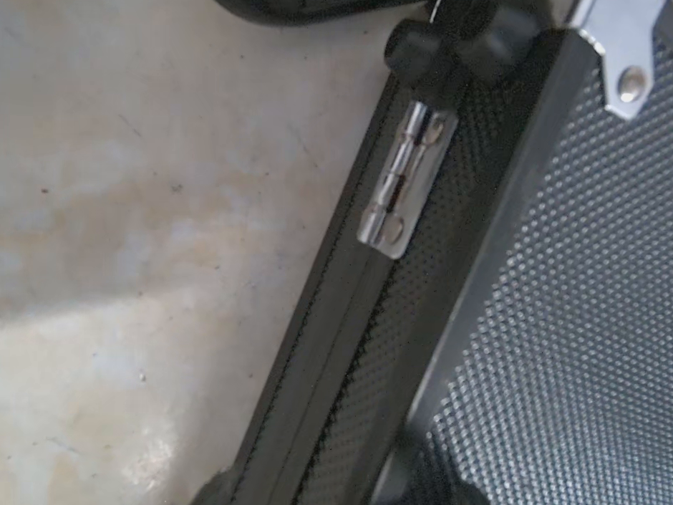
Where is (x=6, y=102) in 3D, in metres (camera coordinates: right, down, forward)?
(-0.072, -0.030, 0.100)

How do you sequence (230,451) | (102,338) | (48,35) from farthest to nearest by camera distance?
1. (230,451)
2. (102,338)
3. (48,35)

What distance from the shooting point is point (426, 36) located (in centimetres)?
10.7

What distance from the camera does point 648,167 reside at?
0.330 ft

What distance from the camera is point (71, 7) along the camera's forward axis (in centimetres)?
9.9

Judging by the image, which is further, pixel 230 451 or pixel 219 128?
pixel 230 451

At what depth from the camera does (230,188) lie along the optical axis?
0.123 meters

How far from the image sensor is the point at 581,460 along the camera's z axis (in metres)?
0.113

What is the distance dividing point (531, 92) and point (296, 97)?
5.9 cm

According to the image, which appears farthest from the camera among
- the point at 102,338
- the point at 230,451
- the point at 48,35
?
the point at 230,451

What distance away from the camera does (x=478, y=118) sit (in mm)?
96

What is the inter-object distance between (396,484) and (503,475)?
0.085 feet

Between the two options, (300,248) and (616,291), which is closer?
(616,291)

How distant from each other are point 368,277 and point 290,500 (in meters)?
0.049

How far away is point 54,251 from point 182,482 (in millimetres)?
72

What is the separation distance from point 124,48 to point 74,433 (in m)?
0.092

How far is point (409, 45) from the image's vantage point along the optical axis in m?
0.108

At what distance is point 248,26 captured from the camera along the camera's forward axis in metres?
0.113

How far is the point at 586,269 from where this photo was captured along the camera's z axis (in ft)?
0.327

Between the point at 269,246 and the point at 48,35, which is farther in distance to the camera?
the point at 269,246

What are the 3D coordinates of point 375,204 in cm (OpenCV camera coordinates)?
(0.9, -1.0, 10.9)

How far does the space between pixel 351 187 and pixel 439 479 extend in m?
0.069

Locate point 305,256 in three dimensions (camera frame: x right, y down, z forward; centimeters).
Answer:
(-0.9, 0.1, 13.6)
